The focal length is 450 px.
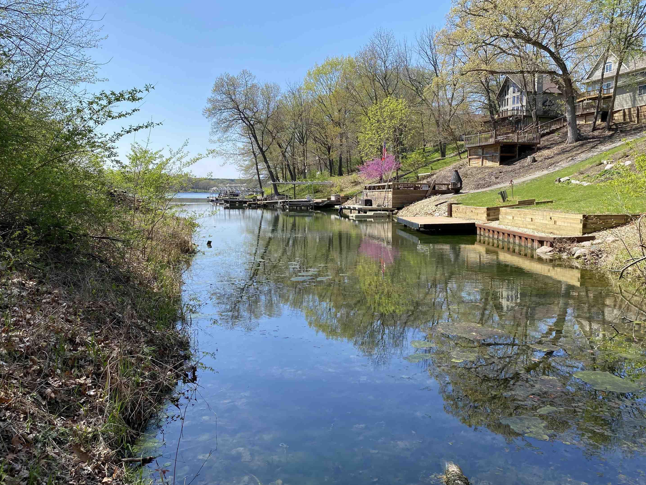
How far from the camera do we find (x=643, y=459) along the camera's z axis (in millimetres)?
4317

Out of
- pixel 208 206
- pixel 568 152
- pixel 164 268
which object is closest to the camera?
pixel 164 268

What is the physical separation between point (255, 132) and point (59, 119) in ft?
168

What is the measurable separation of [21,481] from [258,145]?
2088 inches

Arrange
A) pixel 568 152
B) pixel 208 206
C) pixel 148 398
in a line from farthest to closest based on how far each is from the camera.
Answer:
1. pixel 208 206
2. pixel 568 152
3. pixel 148 398

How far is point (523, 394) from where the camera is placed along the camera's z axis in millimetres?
5576

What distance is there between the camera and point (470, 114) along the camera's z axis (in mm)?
49423

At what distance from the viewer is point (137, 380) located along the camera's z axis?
532 centimetres

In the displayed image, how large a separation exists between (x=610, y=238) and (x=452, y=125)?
38.1 m

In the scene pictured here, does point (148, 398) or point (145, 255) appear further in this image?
point (145, 255)

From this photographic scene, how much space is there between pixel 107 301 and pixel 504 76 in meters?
52.5

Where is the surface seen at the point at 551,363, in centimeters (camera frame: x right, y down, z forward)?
(336, 177, 654)

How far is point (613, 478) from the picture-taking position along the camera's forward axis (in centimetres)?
407

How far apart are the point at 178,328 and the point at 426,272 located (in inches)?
312

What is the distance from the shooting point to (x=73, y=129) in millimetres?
7056

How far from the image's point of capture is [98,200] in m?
7.59

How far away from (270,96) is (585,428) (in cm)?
5559

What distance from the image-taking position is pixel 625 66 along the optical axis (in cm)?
3965

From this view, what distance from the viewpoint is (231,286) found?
1232 centimetres

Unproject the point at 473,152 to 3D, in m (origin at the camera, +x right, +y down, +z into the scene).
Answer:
(12.96, -7.69, 38.24)

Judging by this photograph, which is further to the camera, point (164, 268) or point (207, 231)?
point (207, 231)

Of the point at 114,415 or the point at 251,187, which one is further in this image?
the point at 251,187

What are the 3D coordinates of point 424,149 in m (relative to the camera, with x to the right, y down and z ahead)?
(12.01, -11.09, 52.95)
